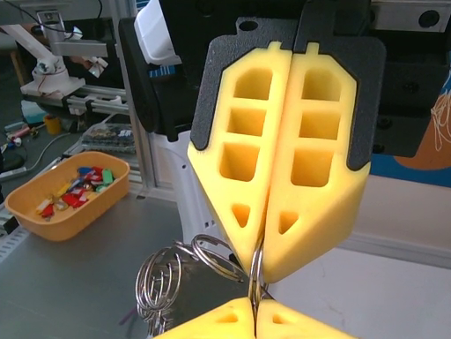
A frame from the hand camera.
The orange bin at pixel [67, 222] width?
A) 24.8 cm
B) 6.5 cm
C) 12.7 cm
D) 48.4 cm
A

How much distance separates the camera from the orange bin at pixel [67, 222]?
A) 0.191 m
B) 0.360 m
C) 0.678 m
C

